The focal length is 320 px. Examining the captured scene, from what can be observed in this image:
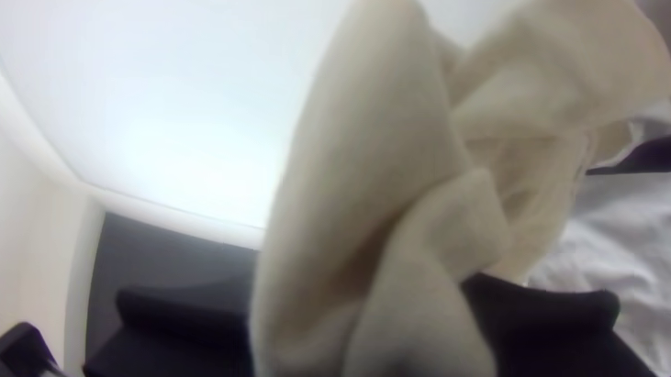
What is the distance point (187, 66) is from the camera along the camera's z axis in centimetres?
50.6

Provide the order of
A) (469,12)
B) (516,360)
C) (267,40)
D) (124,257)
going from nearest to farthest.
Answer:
(516,360) < (469,12) < (267,40) < (124,257)

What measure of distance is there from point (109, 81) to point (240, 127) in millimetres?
337

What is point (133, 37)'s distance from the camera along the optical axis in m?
0.445

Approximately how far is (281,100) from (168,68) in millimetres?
238

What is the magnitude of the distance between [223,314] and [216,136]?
0.730 meters

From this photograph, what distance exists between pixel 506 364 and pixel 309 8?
18.21 inches

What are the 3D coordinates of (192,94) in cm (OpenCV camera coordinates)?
(-29.8, -18.5, 57.9)

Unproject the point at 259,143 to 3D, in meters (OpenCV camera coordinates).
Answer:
(-0.182, -0.104, 0.728)

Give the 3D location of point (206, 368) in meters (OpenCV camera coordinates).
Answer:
(-0.023, 0.030, 0.044)

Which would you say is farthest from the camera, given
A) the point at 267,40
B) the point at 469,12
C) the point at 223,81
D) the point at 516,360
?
the point at 223,81

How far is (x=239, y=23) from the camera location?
0.425 metres

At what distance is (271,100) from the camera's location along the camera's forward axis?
1.910 feet

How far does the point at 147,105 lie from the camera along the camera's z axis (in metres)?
0.613

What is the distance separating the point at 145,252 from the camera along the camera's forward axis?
1.610 metres

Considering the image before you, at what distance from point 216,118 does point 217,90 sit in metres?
0.096

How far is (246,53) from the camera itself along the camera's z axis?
0.478 metres

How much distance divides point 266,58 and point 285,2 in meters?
0.114

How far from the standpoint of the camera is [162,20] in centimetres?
42.0

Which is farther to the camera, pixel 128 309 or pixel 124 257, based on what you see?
pixel 124 257

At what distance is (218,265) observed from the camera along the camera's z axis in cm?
176.9

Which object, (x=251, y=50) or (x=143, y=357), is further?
(x=251, y=50)
